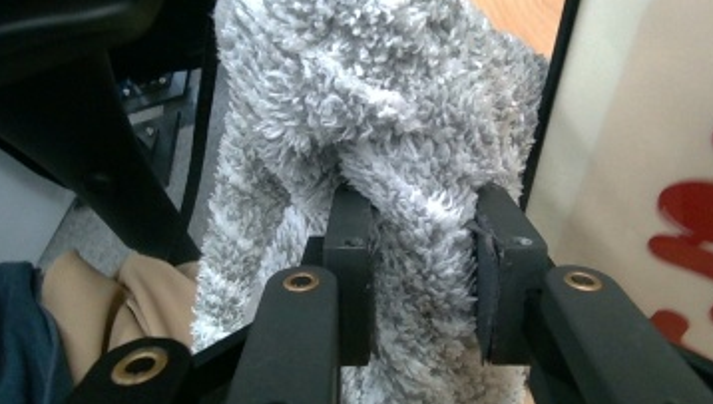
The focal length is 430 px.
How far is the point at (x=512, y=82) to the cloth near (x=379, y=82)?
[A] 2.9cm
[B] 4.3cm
[A] 2.9cm
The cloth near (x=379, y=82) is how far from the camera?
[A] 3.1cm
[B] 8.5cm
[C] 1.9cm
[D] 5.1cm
[B] 8.5cm
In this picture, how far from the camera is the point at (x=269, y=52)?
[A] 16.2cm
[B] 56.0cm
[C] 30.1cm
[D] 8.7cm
[D] 8.7cm
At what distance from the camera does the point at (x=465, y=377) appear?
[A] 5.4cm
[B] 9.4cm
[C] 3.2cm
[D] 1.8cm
[B] 9.4cm
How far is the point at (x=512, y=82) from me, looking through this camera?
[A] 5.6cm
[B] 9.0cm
[B] 9.0cm
